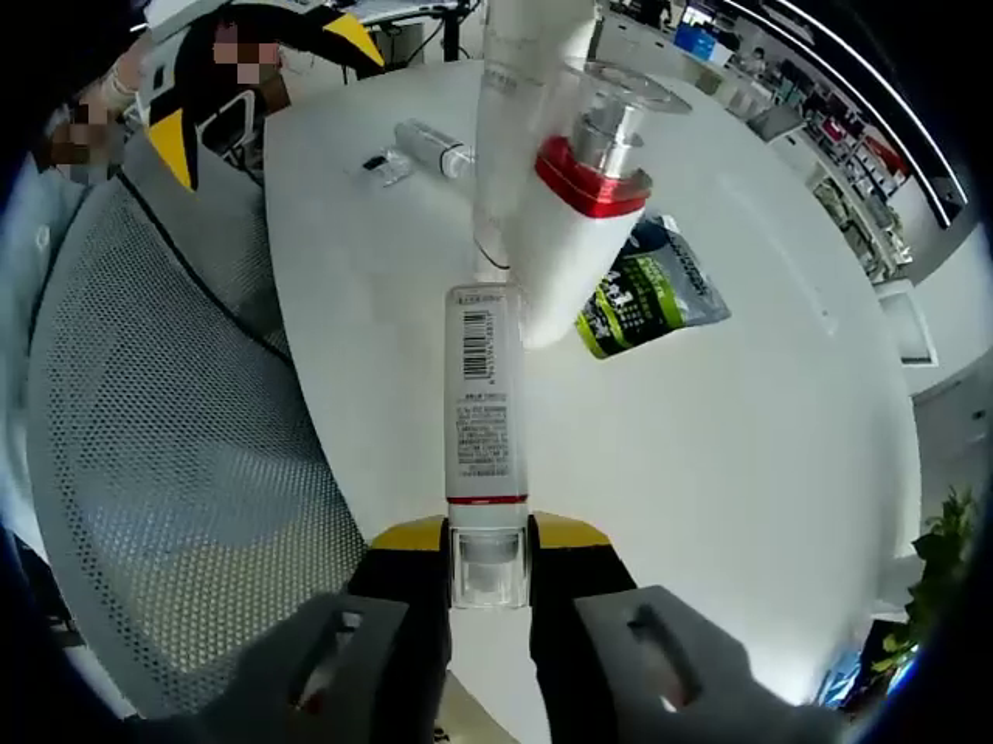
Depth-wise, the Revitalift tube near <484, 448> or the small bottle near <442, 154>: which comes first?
Revitalift tube
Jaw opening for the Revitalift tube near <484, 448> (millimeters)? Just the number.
26
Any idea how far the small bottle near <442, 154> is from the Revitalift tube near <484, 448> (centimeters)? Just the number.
25.8
